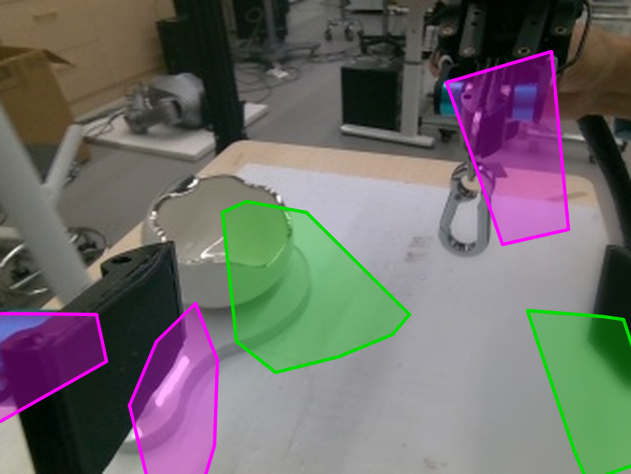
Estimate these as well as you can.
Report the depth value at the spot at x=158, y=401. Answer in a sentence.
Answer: The estimated depth of the spot at x=158, y=401 from the camera is 0.33 m.
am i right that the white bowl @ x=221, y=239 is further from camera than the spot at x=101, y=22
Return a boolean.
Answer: false
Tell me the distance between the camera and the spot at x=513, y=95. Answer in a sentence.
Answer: In this image, the depth of the spot at x=513, y=95 is roughly 0.17 m.
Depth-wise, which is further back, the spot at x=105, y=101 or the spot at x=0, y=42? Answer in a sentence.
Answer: Of the spot at x=105, y=101 and the spot at x=0, y=42, the more distant from the viewpoint is the spot at x=105, y=101.
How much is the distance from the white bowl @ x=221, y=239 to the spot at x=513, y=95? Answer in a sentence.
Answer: The vector from the white bowl @ x=221, y=239 to the spot at x=513, y=95 has a length of 0.33 m.
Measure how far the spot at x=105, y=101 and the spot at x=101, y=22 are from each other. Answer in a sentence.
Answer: Between the spot at x=105, y=101 and the spot at x=101, y=22, the distance is 0.45 m.
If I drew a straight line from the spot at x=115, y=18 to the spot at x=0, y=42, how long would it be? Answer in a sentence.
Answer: The actual distance between the spot at x=115, y=18 and the spot at x=0, y=42 is close to 0.73 m.
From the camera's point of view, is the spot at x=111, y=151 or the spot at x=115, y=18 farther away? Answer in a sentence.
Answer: Of the spot at x=115, y=18 and the spot at x=111, y=151, the more remote from the camera is the spot at x=115, y=18.
